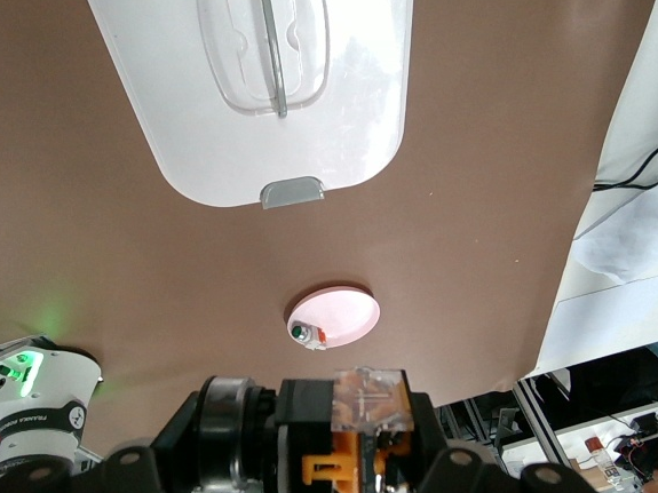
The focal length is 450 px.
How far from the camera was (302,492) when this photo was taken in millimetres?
121

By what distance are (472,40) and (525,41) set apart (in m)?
0.075

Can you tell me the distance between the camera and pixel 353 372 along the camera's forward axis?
145 mm

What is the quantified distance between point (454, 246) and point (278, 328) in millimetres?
382

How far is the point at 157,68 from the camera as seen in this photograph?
35.4 centimetres

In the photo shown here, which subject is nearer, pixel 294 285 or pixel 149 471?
pixel 149 471

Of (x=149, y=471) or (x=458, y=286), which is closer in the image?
(x=149, y=471)

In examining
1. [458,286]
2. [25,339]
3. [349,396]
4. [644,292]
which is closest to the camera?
[349,396]

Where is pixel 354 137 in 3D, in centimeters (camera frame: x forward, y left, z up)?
(43.0, -2.4, 10.5)

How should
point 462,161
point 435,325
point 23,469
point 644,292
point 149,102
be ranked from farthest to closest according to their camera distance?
point 644,292 > point 435,325 > point 462,161 > point 149,102 > point 23,469

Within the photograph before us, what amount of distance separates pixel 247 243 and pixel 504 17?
18.53 inches

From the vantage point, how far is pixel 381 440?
4.77 inches

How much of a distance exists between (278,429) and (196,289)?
686mm

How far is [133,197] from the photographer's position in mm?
613

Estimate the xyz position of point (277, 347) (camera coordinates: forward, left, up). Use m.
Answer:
(0.944, 0.109, -0.215)

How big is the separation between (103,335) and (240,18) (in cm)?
67.2

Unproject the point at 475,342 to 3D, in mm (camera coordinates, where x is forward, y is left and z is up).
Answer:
(1097, -367, -241)

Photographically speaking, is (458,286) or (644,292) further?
(644,292)

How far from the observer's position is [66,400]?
762 millimetres

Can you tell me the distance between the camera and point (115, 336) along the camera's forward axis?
2.675 ft

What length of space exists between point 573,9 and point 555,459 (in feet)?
3.665

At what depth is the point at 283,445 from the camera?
0.117 m

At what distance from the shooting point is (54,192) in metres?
0.585
